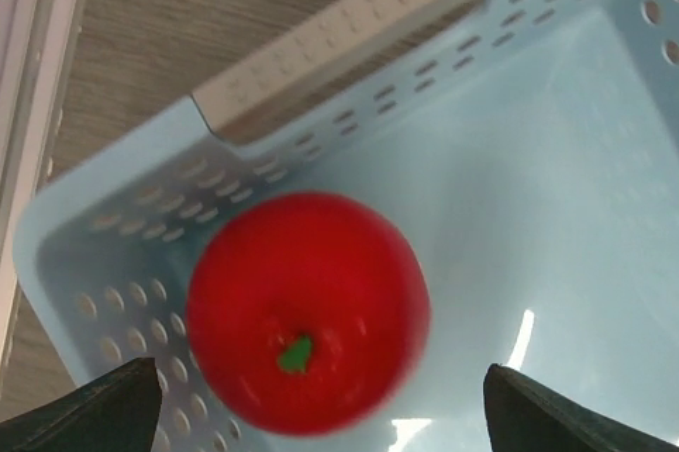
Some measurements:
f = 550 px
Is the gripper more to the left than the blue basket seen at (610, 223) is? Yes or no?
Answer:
yes
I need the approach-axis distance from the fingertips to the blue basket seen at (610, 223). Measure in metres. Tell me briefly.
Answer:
Approximately 0.073 metres.
